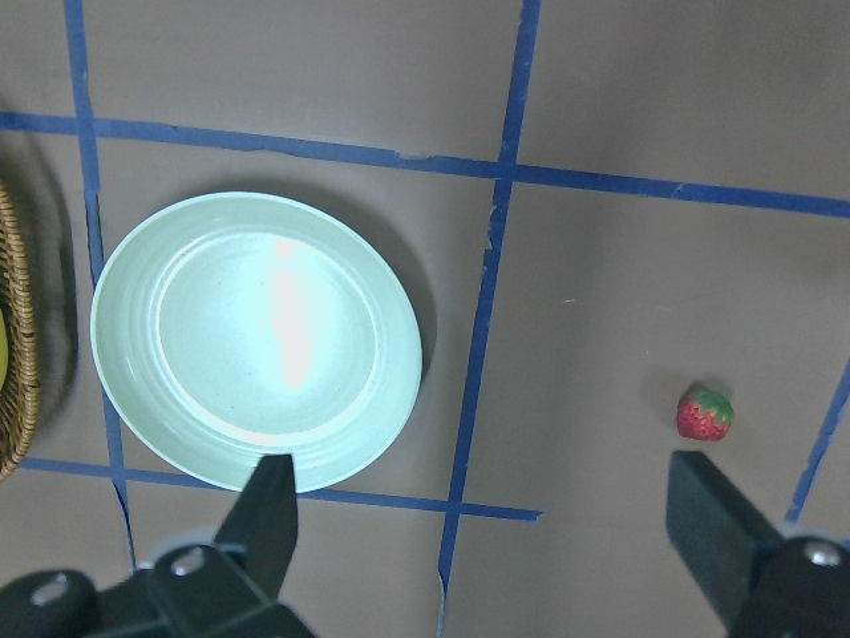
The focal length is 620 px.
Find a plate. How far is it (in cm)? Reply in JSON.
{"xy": [255, 332], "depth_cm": 38.5}
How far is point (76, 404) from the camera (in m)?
0.414
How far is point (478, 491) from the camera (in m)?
0.434
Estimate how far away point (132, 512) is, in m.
0.447
